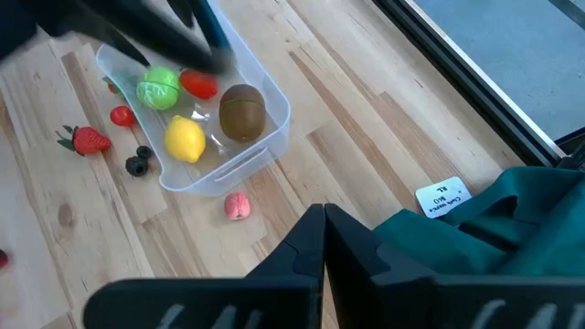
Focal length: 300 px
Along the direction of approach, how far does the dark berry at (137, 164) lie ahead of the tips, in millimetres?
231 millimetres
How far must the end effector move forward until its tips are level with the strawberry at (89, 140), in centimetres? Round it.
24 centimetres
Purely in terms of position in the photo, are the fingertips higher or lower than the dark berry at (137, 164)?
lower
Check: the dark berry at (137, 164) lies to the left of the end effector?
yes
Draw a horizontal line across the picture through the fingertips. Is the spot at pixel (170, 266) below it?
yes
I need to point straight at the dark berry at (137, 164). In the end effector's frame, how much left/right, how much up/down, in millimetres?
198 millimetres to the left / 66 millimetres down
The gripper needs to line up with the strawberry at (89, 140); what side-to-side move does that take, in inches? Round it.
10 inches to the left
